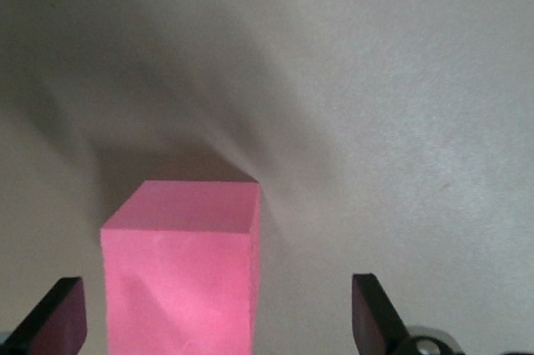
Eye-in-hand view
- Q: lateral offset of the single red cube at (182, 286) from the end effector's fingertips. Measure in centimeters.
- left: 1.5 centimeters
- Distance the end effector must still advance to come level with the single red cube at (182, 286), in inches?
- 0.5 inches
